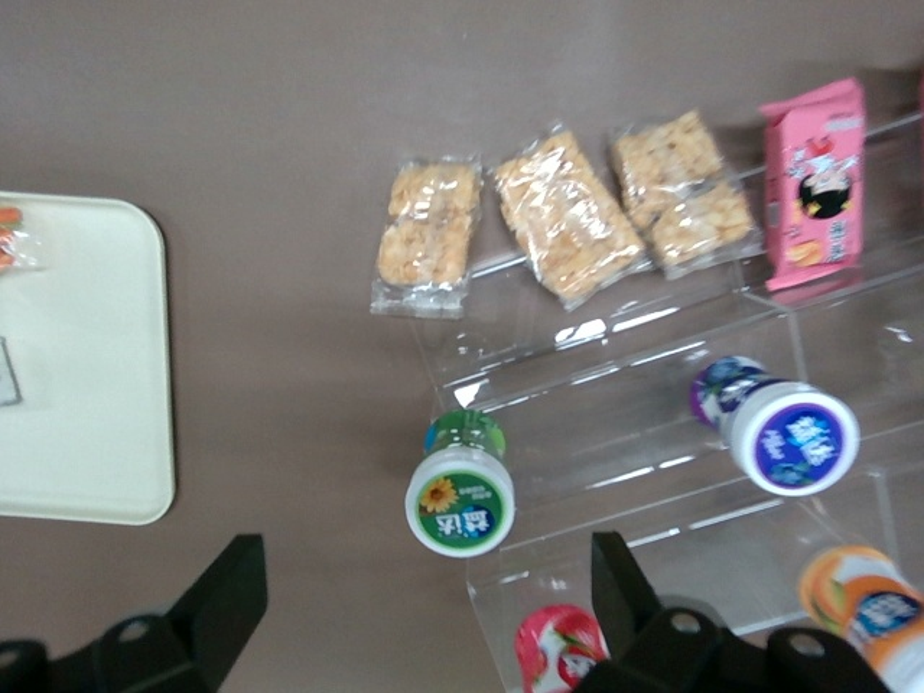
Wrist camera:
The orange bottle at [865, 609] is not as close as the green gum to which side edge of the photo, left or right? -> left
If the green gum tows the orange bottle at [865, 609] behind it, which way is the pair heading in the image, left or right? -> left
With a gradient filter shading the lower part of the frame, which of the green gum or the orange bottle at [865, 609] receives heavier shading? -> the orange bottle
